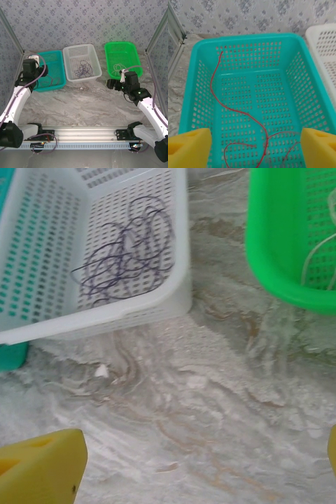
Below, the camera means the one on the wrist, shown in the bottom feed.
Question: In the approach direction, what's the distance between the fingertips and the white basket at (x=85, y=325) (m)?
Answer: The white basket at (x=85, y=325) is 0.157 m ahead.

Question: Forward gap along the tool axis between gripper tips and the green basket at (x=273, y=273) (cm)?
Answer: The green basket at (x=273, y=273): 13.4 cm.

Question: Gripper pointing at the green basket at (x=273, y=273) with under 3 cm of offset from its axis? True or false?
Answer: False.

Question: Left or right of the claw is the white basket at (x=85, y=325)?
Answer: Easy: left.

